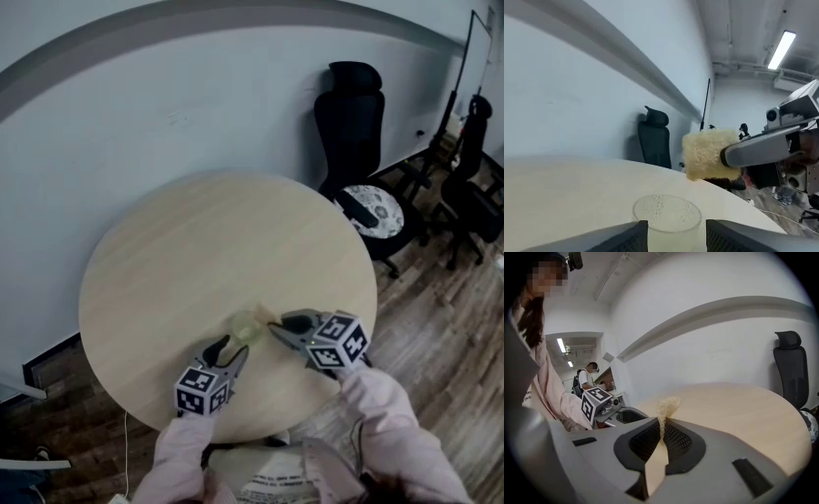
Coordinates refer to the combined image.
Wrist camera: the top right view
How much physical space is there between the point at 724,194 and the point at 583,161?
0.608 metres

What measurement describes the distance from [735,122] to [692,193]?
376.8 cm

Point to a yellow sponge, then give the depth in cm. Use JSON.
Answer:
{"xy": [709, 154], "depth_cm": 14.7}

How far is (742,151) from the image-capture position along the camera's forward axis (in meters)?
0.123

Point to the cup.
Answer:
(664, 239)

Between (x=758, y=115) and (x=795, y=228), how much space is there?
9.834 ft

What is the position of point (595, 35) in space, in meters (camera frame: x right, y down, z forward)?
(-0.389, -0.534, 0.736)

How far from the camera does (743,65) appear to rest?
3.154 metres

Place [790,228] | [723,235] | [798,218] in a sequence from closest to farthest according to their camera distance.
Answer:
1. [723,235]
2. [790,228]
3. [798,218]

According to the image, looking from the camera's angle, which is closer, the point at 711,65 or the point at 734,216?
the point at 734,216

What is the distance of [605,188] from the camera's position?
0.365 meters

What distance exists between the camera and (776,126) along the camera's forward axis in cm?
15.8

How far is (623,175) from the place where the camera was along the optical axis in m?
0.485

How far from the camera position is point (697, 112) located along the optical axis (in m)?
2.483

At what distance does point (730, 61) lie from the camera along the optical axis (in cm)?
313.3

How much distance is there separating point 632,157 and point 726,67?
11.627 ft

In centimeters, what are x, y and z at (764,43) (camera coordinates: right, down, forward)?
(202.3, -182.5, 224.4)

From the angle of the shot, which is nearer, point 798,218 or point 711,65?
point 798,218

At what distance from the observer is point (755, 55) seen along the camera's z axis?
266.0cm
